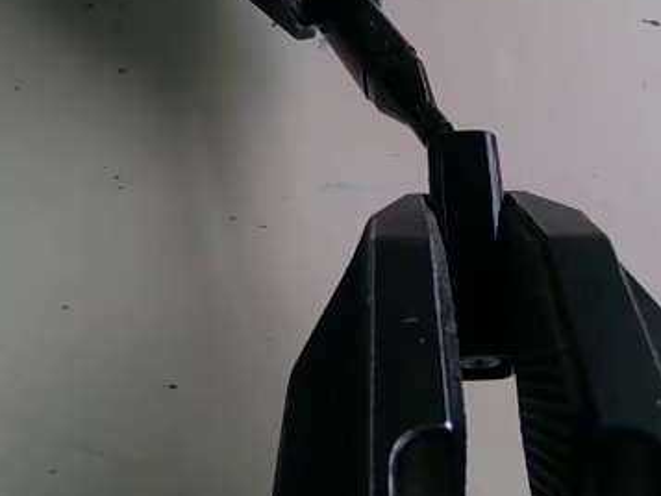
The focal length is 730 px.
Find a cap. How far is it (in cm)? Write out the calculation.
Location: (467, 198)
Edges: (463, 131), (478, 378)
Apparent size = sqrt((478 - 463)^2 + (378 - 131)^2) = 247 px
Physical size: about 3.4 cm
Depth = focal length * physical size / apparent size = 730 * 3.4 / 247 = 10.0 cm
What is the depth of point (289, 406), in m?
0.065
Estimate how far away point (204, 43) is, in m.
0.169
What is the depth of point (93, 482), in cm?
11.2
